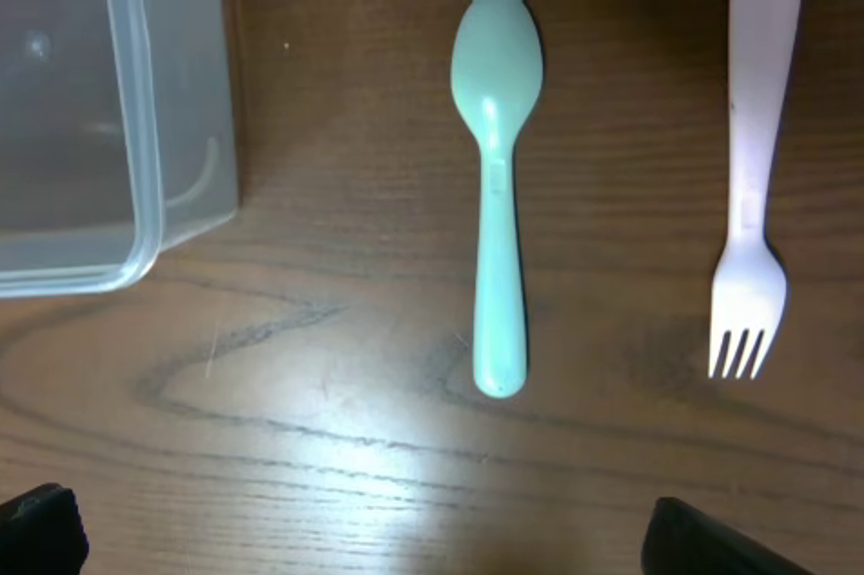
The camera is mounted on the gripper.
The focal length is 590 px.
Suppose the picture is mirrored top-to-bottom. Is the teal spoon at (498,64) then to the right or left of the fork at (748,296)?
left
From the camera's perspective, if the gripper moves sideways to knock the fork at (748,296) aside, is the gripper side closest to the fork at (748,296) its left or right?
right
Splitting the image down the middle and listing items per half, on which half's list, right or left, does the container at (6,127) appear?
left
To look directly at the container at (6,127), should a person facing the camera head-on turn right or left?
right
